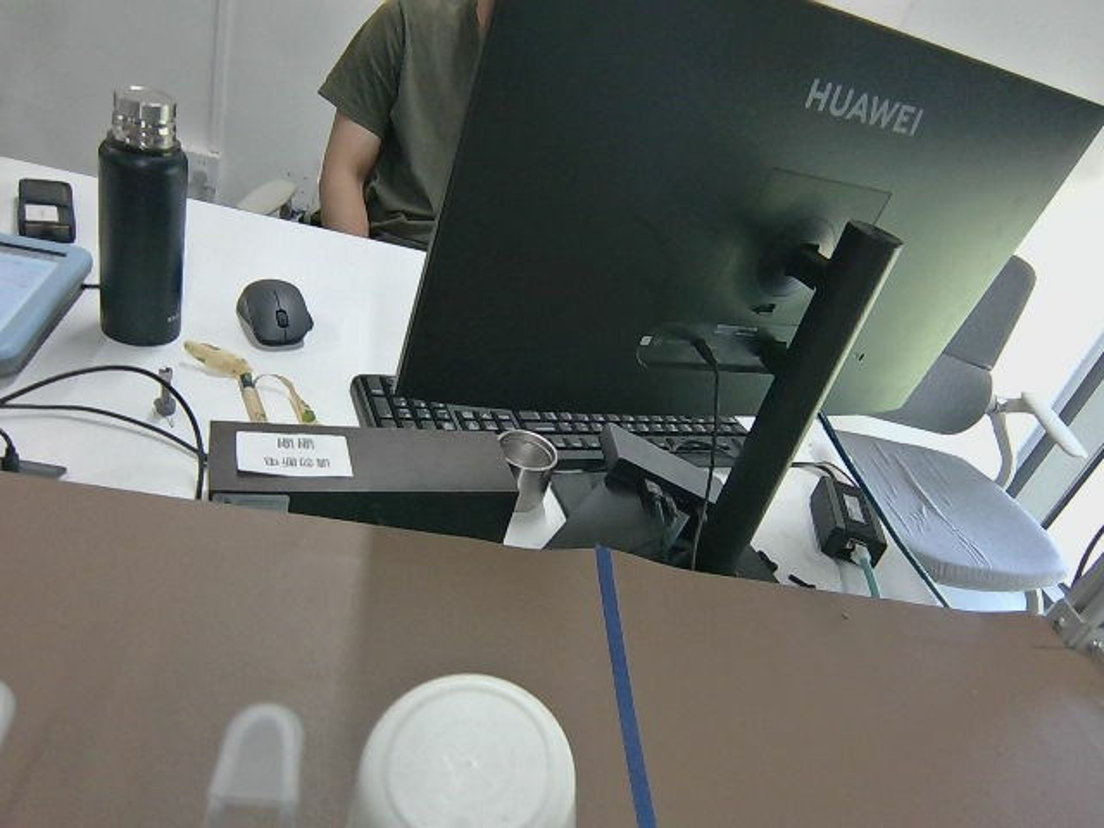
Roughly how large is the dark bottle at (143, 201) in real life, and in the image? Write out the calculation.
Physical span ~ 23.1 cm
Edges: (143, 87), (143, 344)
Span in pixels = 344 - 87 = 257 px
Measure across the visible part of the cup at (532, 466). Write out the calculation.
Physical span ~ 6.7 cm
Edges: (524, 432), (541, 504)
Span in pixels = sqrt((541 - 524)**2 + (504 - 432)**2) = 74 px
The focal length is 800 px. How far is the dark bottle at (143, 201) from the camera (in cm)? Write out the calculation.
Depth = focal length * physical span / span in pixels = 800 * 23.1 / 257 = 71.9 cm
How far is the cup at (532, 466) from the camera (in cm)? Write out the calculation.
Depth = focal length * physical span / span in pixels = 800 * 6.7 / 74 = 72.4 cm
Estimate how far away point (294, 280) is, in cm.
95.4
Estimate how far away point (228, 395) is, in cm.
73.4
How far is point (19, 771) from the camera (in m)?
0.324
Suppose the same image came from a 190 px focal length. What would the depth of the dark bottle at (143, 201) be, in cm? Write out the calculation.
Depth = focal length * physical span / span in pixels = 190 * 23.1 / 257 = 17.1 cm
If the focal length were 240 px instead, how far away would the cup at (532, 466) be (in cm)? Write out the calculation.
Depth = focal length * physical span / span in pixels = 240 * 6.7 / 74 = 21.7 cm
